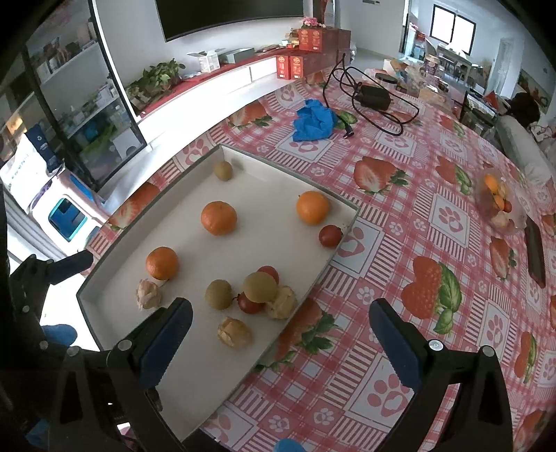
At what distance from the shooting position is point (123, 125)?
0.995 meters

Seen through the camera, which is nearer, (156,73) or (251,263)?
(251,263)

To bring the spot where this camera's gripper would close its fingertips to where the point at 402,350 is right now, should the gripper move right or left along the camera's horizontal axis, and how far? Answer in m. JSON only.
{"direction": "right", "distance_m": 0.047}

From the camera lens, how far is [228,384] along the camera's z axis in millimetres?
158

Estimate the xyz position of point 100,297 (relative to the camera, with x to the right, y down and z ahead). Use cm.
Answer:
(-23.4, 7.8, 19.9)

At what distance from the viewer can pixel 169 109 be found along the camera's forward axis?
118.1cm

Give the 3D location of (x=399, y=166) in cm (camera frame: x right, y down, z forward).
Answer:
(18.8, -11.3, 28.9)

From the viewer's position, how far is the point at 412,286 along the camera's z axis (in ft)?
0.646

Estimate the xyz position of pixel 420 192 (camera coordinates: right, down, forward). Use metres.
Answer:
(0.206, -0.067, 0.261)

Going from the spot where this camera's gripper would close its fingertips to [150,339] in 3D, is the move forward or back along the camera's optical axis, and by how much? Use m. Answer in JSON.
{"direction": "back", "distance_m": 0.065}

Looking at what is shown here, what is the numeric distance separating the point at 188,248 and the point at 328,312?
0.546 ft

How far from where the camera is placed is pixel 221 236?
0.235 metres

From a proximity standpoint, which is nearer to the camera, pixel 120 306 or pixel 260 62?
pixel 120 306

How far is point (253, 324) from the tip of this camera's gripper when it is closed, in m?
0.076

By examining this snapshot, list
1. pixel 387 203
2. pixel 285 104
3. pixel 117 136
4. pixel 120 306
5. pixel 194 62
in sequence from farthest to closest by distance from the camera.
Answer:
pixel 194 62 → pixel 117 136 → pixel 285 104 → pixel 387 203 → pixel 120 306

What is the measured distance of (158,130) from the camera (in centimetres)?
122.9

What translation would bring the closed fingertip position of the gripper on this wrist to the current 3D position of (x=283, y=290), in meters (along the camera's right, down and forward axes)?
(0.002, 0.009, 0.052)

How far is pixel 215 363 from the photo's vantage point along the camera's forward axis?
6.59 inches

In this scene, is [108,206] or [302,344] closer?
[302,344]

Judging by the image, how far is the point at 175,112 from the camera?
1.238 metres

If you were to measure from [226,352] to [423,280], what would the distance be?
0.720ft

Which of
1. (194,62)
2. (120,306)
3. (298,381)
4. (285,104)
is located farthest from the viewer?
(194,62)

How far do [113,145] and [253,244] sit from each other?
4.865ft

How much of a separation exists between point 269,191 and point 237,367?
0.203 metres

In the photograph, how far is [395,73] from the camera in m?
0.687

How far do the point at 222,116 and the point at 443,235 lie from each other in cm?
159.7

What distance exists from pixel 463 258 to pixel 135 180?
154.6cm
